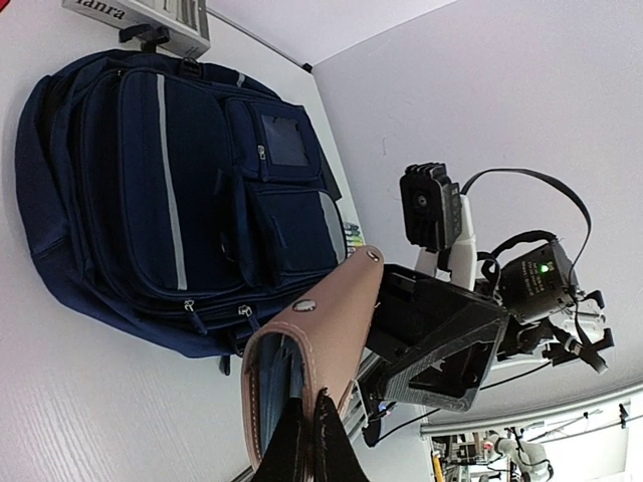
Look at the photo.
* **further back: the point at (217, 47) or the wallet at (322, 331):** point at (217, 47)
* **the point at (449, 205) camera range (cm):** 19.8
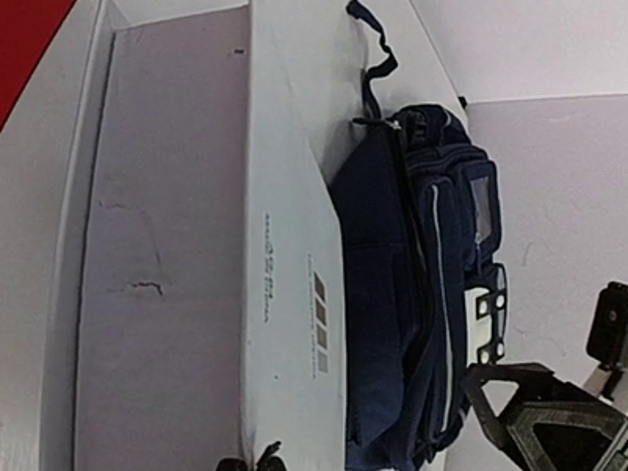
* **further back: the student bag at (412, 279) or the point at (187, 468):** student bag at (412, 279)
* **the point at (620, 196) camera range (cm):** 86.0
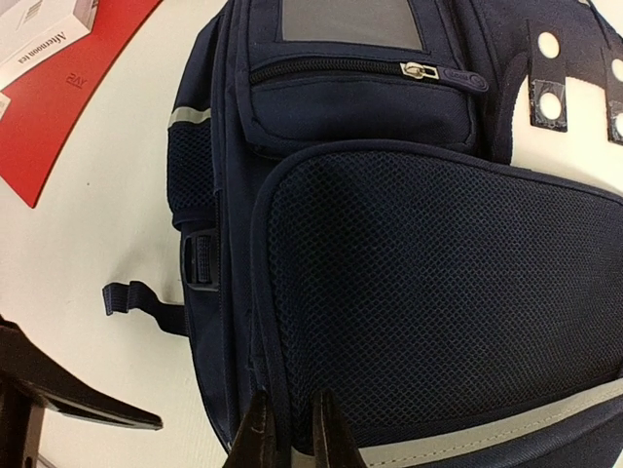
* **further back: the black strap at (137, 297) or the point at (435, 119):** black strap at (137, 297)
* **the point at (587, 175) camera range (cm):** 14.2
